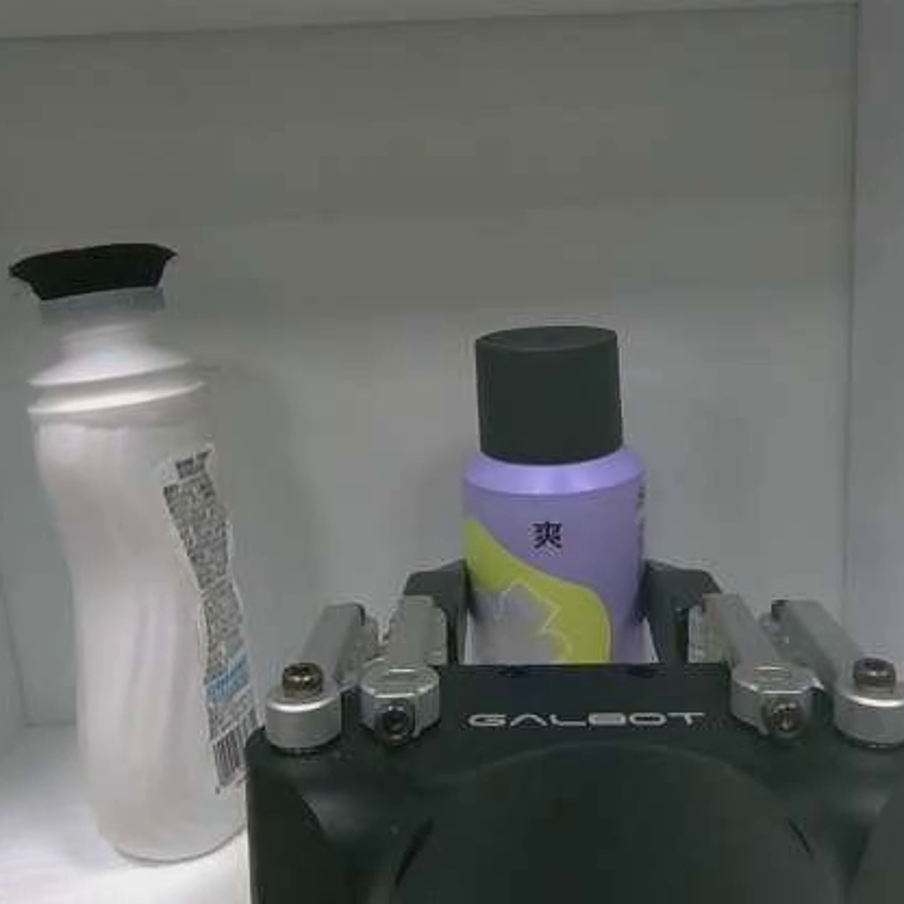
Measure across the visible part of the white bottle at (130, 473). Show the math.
Physical span: about 14.5 cm
Opposite edges: (97, 246), (187, 854)
Span in pixels = sqrt((187 - 97)^2 + (854 - 246)^2) = 615 px
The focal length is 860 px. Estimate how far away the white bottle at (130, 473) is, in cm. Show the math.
Distance = focal length * physical span / span in pixels = 860 * 14.5 / 615 = 20.3 cm
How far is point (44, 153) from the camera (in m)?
0.237
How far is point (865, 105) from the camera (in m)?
0.239
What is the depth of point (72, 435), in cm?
18.5
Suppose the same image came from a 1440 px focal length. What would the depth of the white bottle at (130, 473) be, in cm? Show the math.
Distance = focal length * physical span / span in pixels = 1440 * 14.5 / 615 = 34.0 cm
